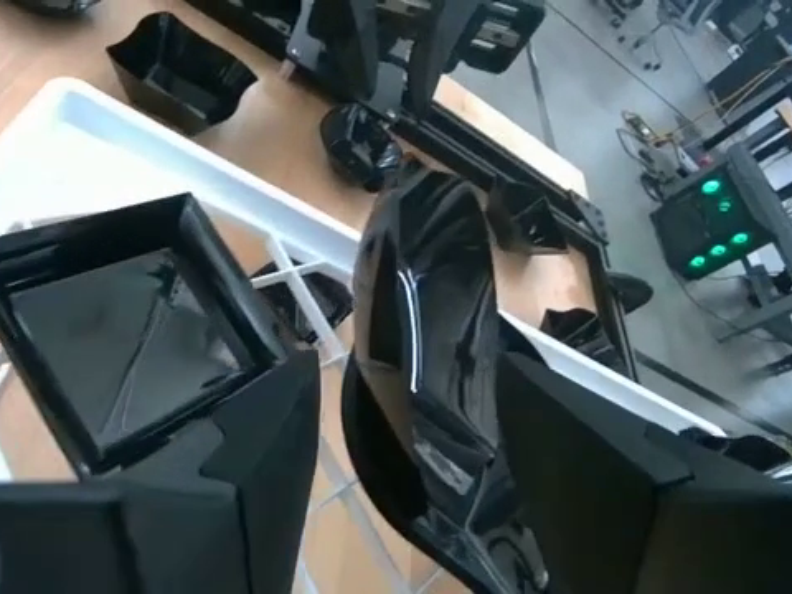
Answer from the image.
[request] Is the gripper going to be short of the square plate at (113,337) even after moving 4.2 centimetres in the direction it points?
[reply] No
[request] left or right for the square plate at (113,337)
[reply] left
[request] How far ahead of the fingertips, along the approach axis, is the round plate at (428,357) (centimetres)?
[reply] 1.1
